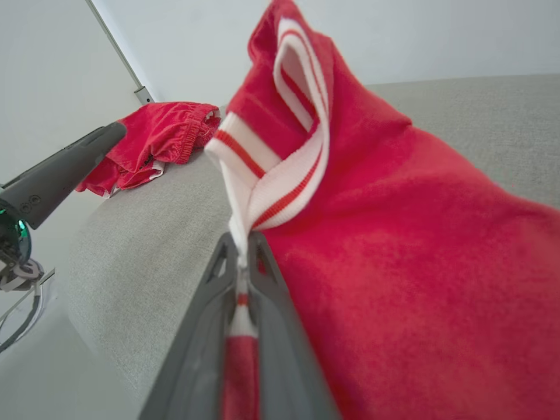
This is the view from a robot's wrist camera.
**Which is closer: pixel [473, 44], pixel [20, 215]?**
pixel [20, 215]

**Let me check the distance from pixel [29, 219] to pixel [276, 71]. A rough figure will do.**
approximately 15 cm

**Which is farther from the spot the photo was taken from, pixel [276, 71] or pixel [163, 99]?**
pixel [163, 99]

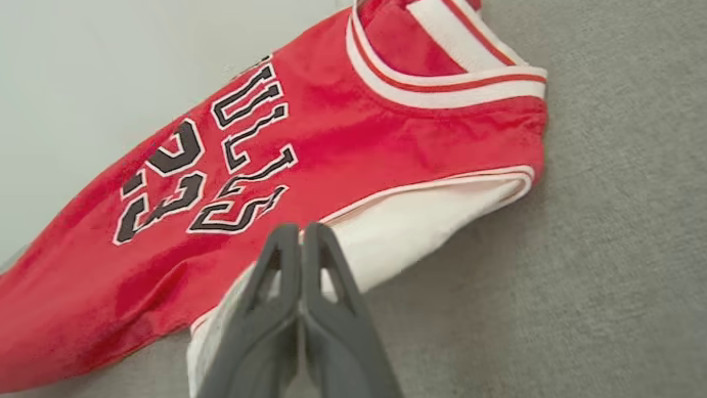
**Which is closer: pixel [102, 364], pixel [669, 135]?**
pixel [669, 135]

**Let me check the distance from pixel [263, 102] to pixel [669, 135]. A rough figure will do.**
approximately 22 cm

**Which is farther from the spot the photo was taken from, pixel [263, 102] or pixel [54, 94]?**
pixel [54, 94]

